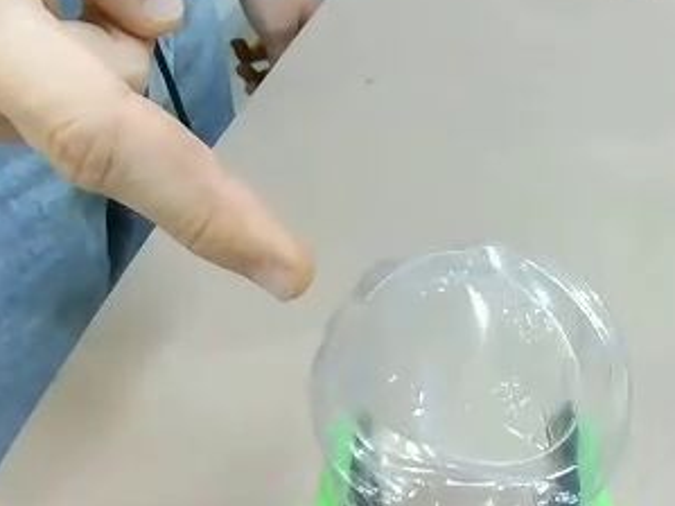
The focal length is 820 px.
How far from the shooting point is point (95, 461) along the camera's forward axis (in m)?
0.26

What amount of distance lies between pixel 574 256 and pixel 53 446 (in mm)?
213

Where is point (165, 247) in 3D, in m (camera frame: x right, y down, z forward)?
(-0.072, -0.003, 0.340)

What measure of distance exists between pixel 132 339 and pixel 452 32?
0.29 m

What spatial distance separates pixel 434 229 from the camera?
34.1 cm

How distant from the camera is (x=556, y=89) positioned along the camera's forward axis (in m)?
0.43

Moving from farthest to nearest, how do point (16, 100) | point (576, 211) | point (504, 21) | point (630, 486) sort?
point (504, 21) → point (576, 211) → point (630, 486) → point (16, 100)

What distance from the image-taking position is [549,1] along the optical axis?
523 millimetres

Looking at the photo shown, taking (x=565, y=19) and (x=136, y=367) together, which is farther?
(x=565, y=19)

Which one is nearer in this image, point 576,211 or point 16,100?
point 16,100

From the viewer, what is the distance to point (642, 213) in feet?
1.13

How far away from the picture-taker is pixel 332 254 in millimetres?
332

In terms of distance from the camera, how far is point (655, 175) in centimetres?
36.8

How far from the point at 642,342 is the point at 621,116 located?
0.16 metres

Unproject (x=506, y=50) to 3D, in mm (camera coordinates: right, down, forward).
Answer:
(99, -120, 466)

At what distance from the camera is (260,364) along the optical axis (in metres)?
0.29

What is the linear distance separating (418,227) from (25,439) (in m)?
0.18

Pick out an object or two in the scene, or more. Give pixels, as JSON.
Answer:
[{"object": "clear plastic cup", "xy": [468, 355]}]
